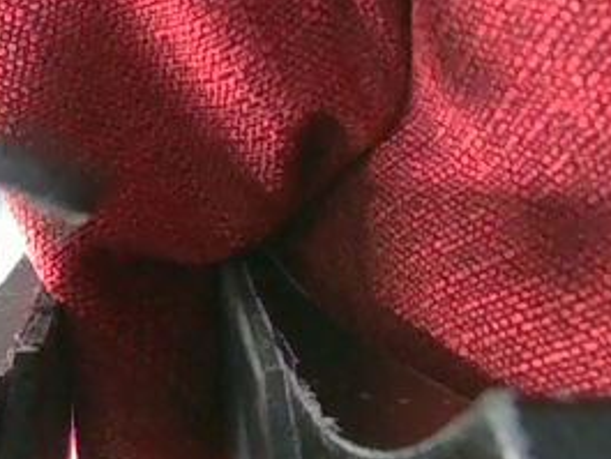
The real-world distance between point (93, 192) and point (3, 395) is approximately 0.03 metres.
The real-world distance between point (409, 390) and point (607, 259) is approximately 0.02 metres.
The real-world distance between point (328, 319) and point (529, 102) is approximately 0.03 metres.
